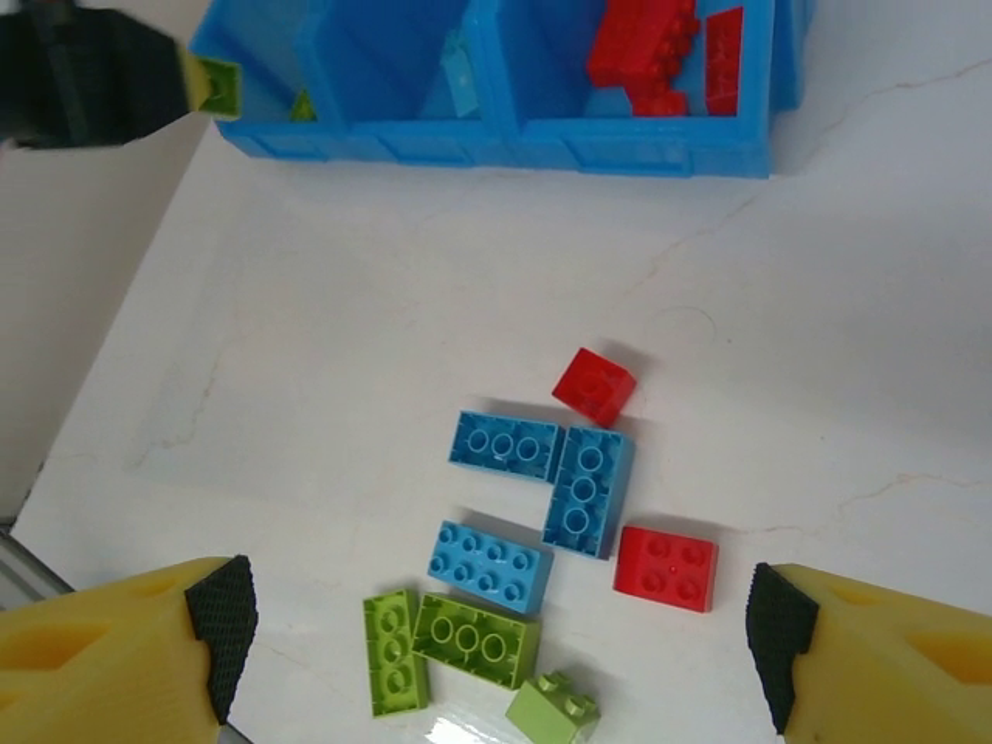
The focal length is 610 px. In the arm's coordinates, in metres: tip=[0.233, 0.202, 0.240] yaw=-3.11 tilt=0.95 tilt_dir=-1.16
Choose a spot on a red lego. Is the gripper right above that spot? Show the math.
Red lego: pixel (670, 569)
Where the gripper would land: (723, 612)
Error right in the picture ≈ -0.018 m
Error up in the picture ≈ 0.019 m
Picture right, in the arm's axes = (cos(yaw), sin(yaw)) = (cos(-3.11), sin(-3.11)) = (-1.000, -0.032)
Picture up, in the arm's axes = (-sin(yaw), cos(yaw)) = (0.032, -1.000)
Move = error right × picture right + error up × picture up = -0.018 × (-1.000, -0.032) + 0.019 × (0.032, -1.000) = (0.019, -0.018) m
Target = tip + move = (0.233, 0.202) + (0.019, -0.018) = (0.252, 0.184) m
Distance to move = √(0.019² + (-0.018)²) = 0.026 m
Lined up (within 0.02 m)? 0.026 ≥ 0.02, so no
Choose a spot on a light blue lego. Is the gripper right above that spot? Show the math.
Light blue lego: pixel (504, 572)
Where the gripper would land: (723, 612)
Error right in the picture ≈ -0.104 m
Error up in the picture ≈ 0.019 m
Picture right, in the arm's axes = (cos(yaw), sin(yaw)) = (cos(-3.11), sin(-3.11)) = (-1.000, -0.032)
Picture up, in the arm's axes = (-sin(yaw), cos(yaw)) = (0.032, -1.000)
Move = error right × picture right + error up × picture up = -0.104 × (-1.000, -0.032) + 0.019 × (0.032, -1.000) = (0.105, -0.016) m
Target = tip + move = (0.233, 0.202) + (0.105, -0.016) = (0.338, 0.186) m
Distance to move = √(0.105² + (-0.016)²) = 0.106 m
Lined up (within 0.02 m)? 0.106 ≥ 0.02, so no
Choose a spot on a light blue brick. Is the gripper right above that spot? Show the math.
Light blue brick: pixel (504, 445)
Where the gripper would land: (723, 612)
Error right in the picture ≈ -0.106 m
Error up in the picture ≈ 0.089 m
Picture right, in the arm's axes = (cos(yaw), sin(yaw)) = (cos(-3.11), sin(-3.11)) = (-1.000, -0.032)
Picture up, in the arm's axes = (-sin(yaw), cos(yaw)) = (0.032, -1.000)
Move = error right × picture right + error up × picture up = -0.106 × (-1.000, -0.032) + 0.089 × (0.032, -1.000) = (0.109, -0.086) m
Target = tip + move = (0.233, 0.202) + (0.109, -0.086) = (0.342, 0.116) m
Distance to move = √(0.109² + (-0.086)²) = 0.139 m
Lined up (within 0.02 m)? 0.139 ≥ 0.02, so no
